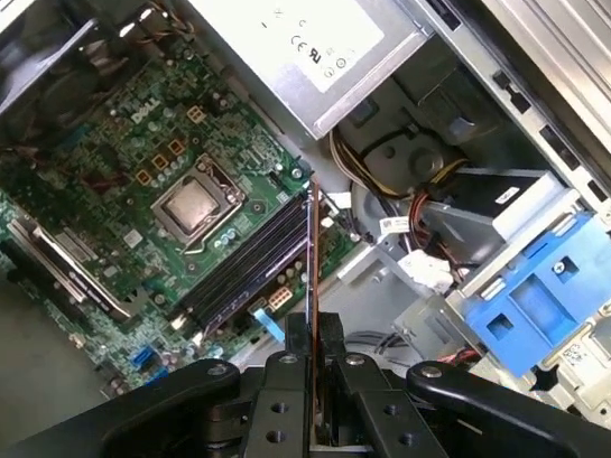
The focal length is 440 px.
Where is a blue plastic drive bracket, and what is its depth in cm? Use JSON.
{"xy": [545, 279], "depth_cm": 21.8}
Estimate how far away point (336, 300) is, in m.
0.39
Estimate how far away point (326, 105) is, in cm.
22.3
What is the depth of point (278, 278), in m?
0.36
